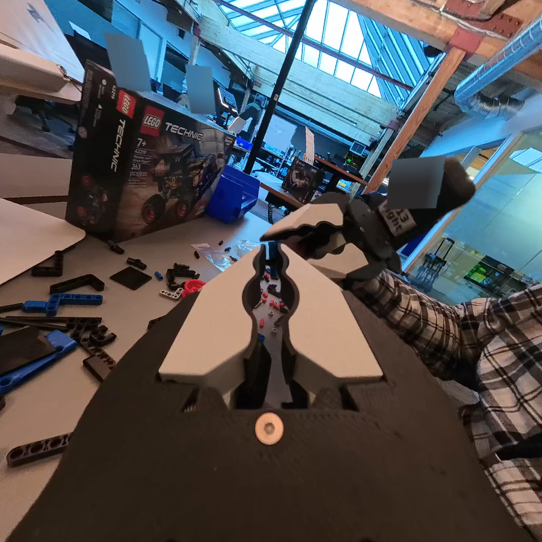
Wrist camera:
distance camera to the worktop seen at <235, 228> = 56.8 centimetres
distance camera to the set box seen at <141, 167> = 28.7 centimetres
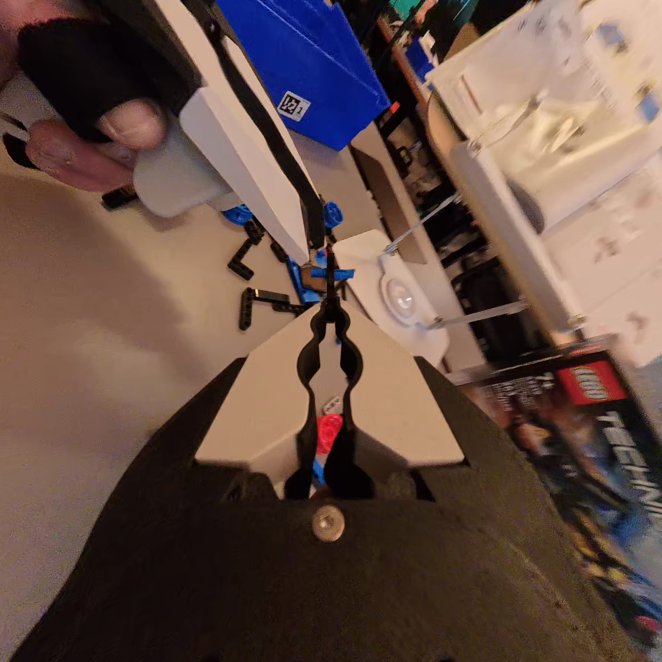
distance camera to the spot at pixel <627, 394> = 19.8 centimetres
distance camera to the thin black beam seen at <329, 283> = 14.8 centimetres
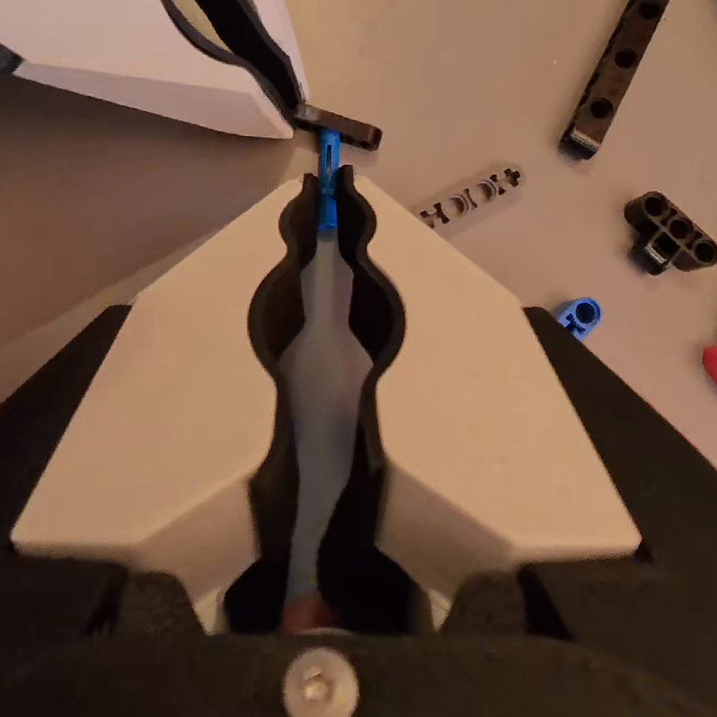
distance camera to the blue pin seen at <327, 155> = 14.6 centimetres
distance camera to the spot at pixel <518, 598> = 6.4 centimetres
